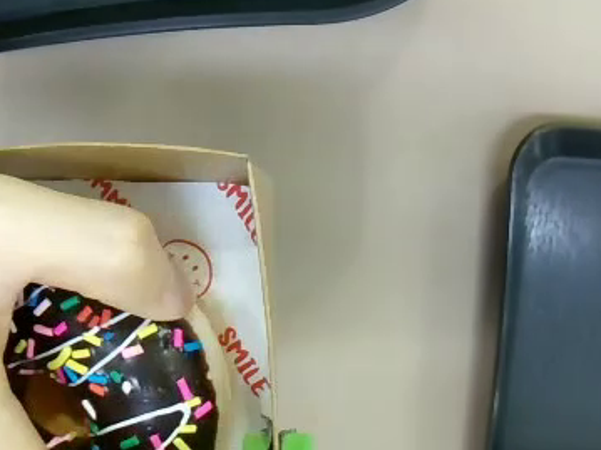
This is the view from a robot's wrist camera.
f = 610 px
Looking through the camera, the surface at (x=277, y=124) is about 13.3 inches away.
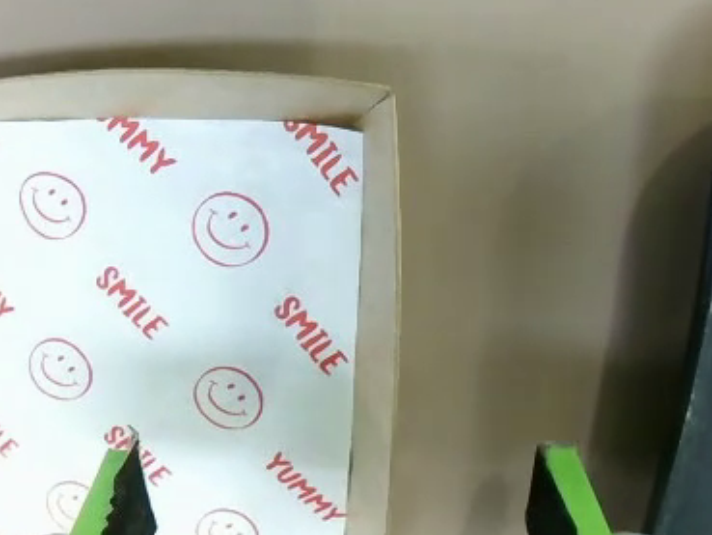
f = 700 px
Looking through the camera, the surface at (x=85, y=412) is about 6.8 inches away.
